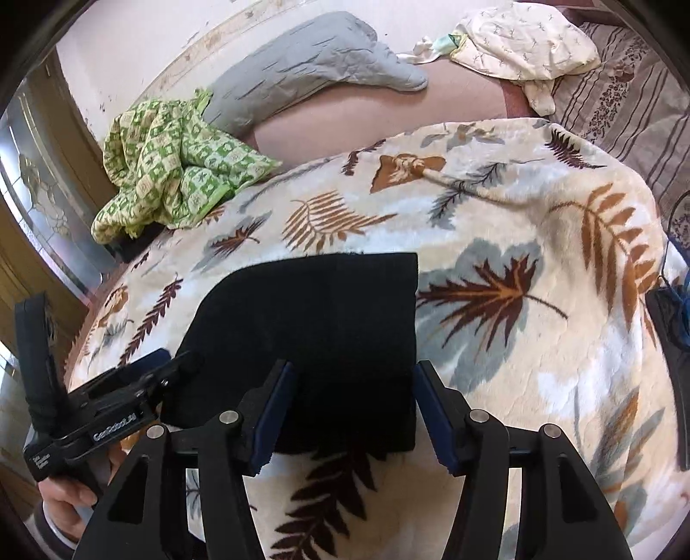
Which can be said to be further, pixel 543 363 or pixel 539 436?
pixel 543 363

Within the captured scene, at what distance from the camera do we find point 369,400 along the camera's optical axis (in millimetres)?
137

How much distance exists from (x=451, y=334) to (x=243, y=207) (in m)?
0.480

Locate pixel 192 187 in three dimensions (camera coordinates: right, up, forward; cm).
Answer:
(-37.4, 25.8, 50.4)

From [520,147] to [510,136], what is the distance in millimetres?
66

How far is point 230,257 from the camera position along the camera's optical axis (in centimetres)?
37.5

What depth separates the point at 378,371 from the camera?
0.457 ft

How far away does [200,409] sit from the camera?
0.497 ft

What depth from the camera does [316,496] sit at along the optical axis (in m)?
0.135

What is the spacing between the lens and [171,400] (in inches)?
6.20

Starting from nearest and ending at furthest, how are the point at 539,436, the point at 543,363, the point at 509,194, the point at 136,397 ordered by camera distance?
the point at 539,436 → the point at 136,397 → the point at 543,363 → the point at 509,194

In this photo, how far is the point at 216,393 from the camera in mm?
157

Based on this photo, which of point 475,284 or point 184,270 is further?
point 184,270

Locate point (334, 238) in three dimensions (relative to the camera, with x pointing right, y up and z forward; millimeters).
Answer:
(-22, 70, 311)

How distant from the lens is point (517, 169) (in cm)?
24.5

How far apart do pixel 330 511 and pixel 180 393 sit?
136mm

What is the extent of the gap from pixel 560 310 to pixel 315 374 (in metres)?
0.184

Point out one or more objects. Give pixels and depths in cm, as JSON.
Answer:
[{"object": "pants", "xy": [324, 336], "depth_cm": 15.6}]
